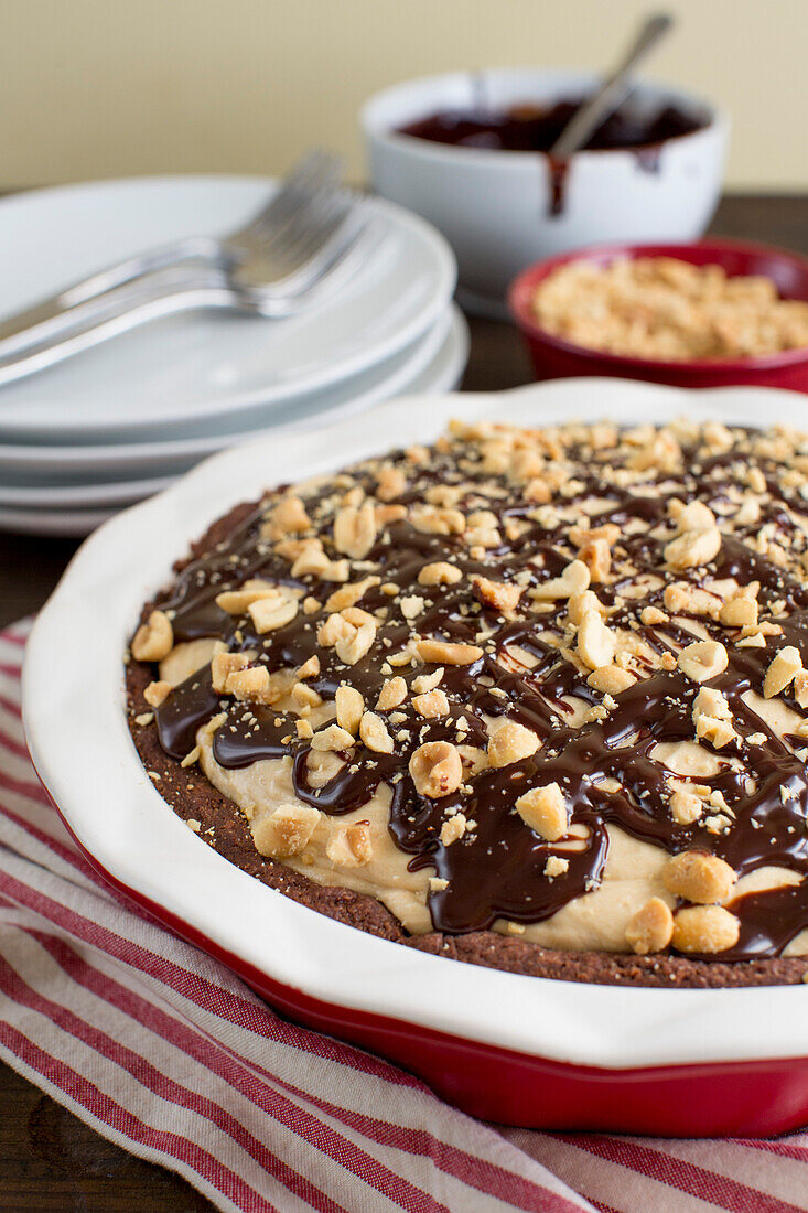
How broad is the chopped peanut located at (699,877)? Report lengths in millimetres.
10 mm, roughly.
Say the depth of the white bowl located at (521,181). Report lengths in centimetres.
Roughly 55.7 cm.
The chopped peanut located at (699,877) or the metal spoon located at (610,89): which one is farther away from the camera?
The metal spoon.
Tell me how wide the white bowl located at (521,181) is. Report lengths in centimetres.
It measures about 12.1 cm.
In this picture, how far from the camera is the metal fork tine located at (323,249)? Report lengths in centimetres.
Close to 54.5 cm.
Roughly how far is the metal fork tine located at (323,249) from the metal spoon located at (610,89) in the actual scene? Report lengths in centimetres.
About 13.1 cm.
